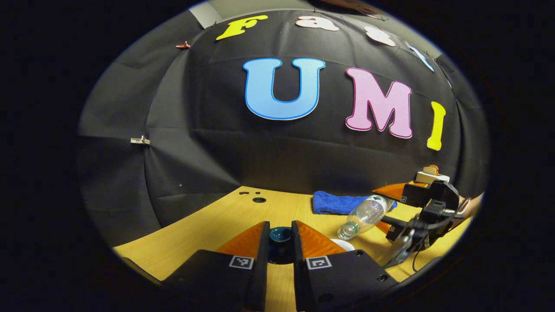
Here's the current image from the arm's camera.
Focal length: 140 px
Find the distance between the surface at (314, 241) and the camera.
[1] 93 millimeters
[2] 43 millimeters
[1] 93 millimeters
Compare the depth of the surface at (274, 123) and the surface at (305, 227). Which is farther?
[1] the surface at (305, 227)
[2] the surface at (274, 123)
[2] the surface at (274, 123)
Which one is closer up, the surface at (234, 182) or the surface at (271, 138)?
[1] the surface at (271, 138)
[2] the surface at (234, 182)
[1] the surface at (271, 138)
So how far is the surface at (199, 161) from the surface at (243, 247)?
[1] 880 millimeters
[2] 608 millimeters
[2] 608 millimeters
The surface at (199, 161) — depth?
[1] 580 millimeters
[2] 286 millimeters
[1] 580 millimeters
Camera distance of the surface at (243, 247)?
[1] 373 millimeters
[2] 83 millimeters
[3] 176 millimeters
[2] 83 millimeters
